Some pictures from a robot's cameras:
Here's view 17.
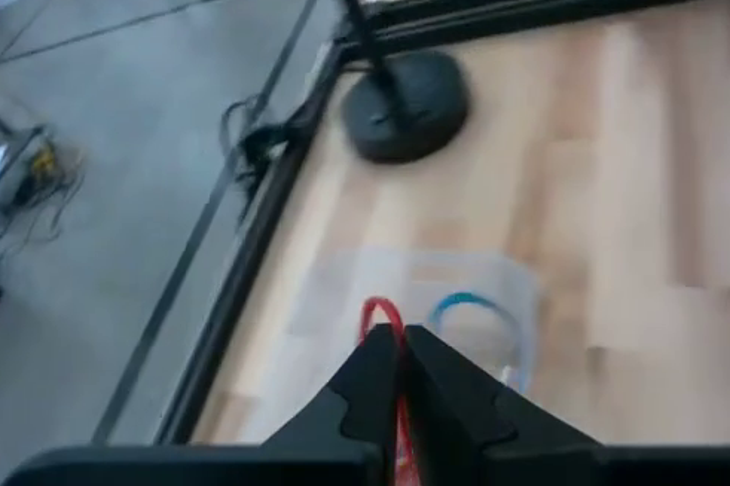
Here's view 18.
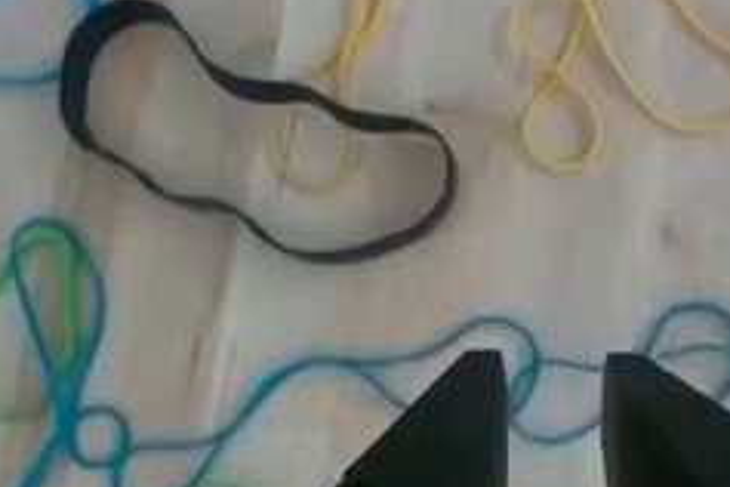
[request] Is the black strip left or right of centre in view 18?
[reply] left
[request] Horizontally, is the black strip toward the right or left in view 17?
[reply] left
